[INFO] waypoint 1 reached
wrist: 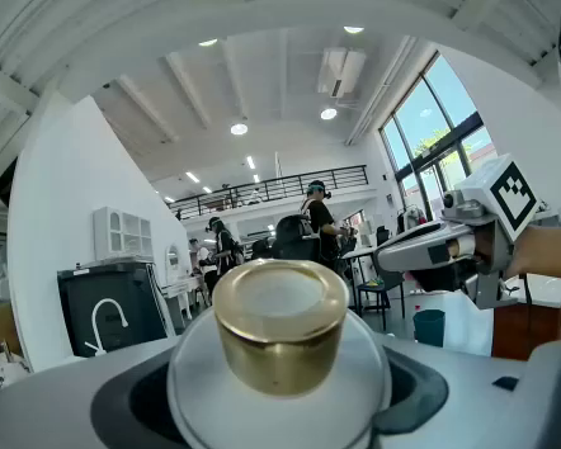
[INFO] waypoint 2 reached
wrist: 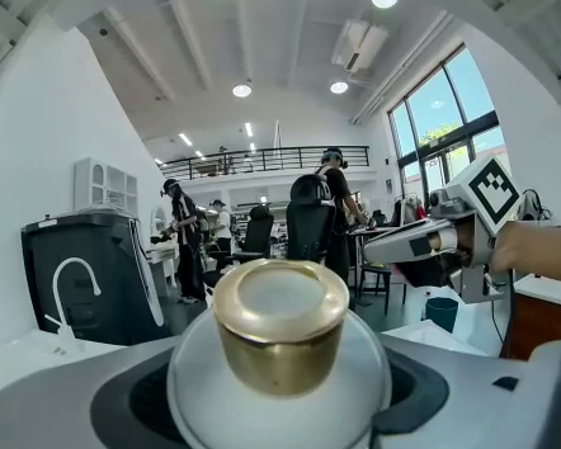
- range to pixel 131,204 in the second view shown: 2.29 m
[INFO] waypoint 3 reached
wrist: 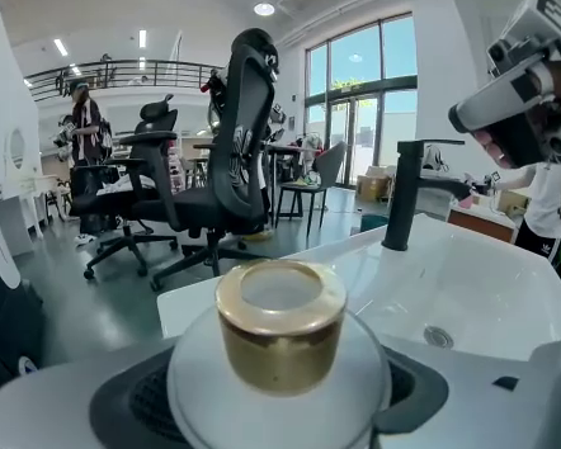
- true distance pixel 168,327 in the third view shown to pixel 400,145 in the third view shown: 0.37 m
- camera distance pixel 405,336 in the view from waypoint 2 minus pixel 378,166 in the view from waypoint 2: -5.42 m
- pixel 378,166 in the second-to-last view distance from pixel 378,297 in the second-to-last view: 5.35 m
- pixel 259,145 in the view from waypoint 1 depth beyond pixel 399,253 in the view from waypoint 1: 6.24 m
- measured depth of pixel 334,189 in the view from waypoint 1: 6.25 m
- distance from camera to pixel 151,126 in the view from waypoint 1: 5.27 m
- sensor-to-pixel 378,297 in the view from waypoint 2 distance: 1.87 m
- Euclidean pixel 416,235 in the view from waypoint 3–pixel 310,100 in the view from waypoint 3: 6.27 m
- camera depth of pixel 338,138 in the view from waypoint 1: 6.46 m
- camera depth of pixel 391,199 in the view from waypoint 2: 5.51 m
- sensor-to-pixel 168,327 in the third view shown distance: 0.13 m
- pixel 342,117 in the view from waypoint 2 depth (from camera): 5.97 m
